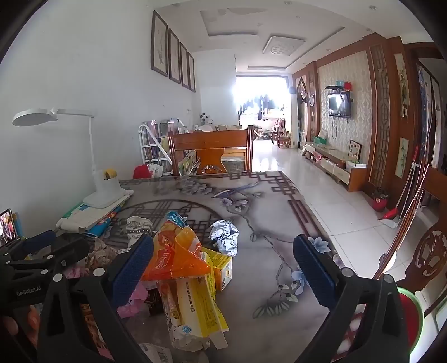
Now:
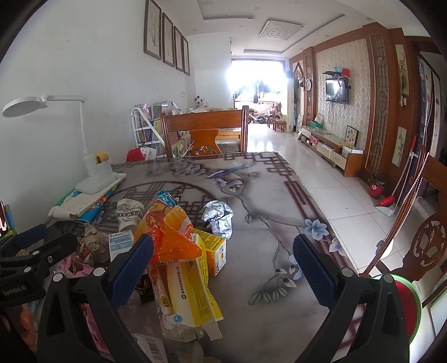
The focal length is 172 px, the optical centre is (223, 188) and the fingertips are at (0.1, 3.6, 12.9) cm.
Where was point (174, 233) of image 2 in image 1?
[185, 252]
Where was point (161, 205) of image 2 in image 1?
[172, 225]
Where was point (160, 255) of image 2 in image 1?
[172, 272]
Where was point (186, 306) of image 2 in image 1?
[194, 318]
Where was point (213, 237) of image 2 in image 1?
[220, 255]
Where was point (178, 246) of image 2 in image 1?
[189, 264]
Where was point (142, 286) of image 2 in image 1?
[151, 299]
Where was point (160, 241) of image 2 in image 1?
[172, 259]
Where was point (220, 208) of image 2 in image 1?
[227, 228]
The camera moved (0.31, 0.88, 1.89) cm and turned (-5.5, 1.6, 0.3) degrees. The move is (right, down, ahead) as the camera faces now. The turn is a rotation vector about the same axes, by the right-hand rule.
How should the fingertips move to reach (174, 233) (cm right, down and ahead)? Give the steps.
In image 1: (185, 252)
Lens distortion: small
With the camera's turn undone = (185, 252) rotated by (5.5, -1.6, -0.3) degrees = (181, 234)
Parallax in x = 181 - 174 = 7 px, too small to triangulate
Depth ~ 18.2 cm
Right of the camera ~ -5.5 cm
Down from the camera ~ 5.1 cm
From the fingertips = (right, down, depth) - fingertips = (-5.5, 5.1, 18.2) - (0.1, 3.6, 12.9) = (-5.6, 1.5, 5.3) cm
Would closing now pinch that exact spot? no
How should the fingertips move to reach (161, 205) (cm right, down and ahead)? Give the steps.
In image 1: (172, 225)
Lens distortion: small
With the camera's turn undone = (172, 225) rotated by (5.5, -1.6, -0.3) degrees = (168, 209)
Parallax in x = 168 - 161 = 7 px, too small to triangulate
Depth ~ 22.4 cm
Right of the camera ~ -8.5 cm
Down from the camera ~ 2.4 cm
From the fingertips = (right, down, depth) - fingertips = (-8.5, 2.4, 22.4) - (0.1, 3.6, 12.9) = (-8.6, -1.2, 9.5) cm
Would closing now pinch that exact spot? no
